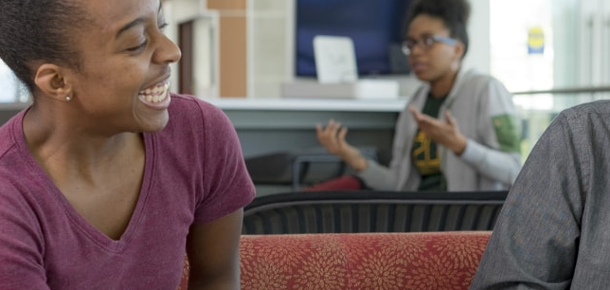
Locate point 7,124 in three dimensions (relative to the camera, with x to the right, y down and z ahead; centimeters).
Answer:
(-34, -2, 148)

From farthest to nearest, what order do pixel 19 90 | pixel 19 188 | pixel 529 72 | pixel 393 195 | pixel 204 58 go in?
pixel 529 72
pixel 204 58
pixel 393 195
pixel 19 90
pixel 19 188

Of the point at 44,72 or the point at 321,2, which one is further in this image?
the point at 321,2

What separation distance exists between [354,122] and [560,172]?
3122 mm

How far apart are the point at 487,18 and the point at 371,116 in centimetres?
456

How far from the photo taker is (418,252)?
6.13ft

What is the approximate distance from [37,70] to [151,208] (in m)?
0.20

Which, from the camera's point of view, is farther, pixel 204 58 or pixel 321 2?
pixel 204 58

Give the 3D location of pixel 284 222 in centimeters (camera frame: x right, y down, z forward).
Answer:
(-4, 14, 240)

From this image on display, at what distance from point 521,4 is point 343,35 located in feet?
14.6

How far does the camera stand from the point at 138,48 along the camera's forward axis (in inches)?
56.7

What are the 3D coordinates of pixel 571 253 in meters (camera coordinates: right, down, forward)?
(0.36, 0.15, 1.74)

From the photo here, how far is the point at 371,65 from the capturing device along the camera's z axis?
203 inches

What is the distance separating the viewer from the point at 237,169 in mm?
1596

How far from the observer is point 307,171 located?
4.77 meters

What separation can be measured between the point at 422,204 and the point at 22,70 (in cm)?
103

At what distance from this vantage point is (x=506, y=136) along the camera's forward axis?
3.62 meters

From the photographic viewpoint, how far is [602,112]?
180 centimetres

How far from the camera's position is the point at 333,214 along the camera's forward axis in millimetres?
2384

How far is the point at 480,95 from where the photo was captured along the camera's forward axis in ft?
12.2

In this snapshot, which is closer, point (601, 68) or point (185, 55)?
point (185, 55)

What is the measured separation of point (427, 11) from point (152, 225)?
8.69 feet

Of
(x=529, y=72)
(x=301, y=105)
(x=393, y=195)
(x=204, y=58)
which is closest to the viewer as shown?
(x=393, y=195)
